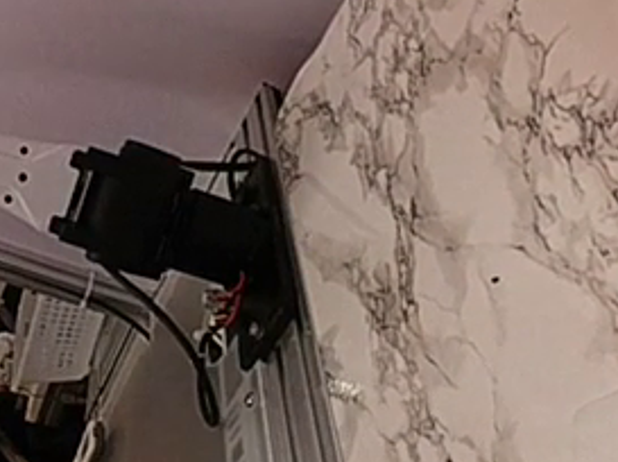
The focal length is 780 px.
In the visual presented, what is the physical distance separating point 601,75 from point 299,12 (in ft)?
1.444

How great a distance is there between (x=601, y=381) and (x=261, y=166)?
0.430 metres

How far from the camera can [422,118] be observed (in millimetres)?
432

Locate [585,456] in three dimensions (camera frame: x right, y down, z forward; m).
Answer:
(0.093, 0.076, 0.244)

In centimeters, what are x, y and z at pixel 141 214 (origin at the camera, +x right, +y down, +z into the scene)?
(-11.3, -1.1, 52.0)

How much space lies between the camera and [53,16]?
26.64 inches

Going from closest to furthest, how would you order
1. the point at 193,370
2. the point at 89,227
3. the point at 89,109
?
1. the point at 89,227
2. the point at 193,370
3. the point at 89,109

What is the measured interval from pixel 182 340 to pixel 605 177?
44.7 cm

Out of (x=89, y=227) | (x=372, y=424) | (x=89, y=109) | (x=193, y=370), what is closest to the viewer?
(x=372, y=424)

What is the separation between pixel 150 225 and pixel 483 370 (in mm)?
286

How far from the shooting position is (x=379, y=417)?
371mm

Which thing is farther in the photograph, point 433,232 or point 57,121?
point 57,121

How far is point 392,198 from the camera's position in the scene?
17.06 inches

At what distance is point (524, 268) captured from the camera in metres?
0.309

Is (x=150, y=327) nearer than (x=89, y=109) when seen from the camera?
No

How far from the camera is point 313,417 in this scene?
1.417ft

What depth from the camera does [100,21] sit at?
68.4 centimetres

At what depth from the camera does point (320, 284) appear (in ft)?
1.587

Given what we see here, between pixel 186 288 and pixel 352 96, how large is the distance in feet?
0.945

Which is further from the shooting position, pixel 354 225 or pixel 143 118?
pixel 143 118

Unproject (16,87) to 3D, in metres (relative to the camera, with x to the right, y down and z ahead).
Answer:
(-0.285, -0.140, 0.717)

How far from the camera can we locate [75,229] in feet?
1.656

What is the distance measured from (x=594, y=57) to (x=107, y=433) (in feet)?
2.444
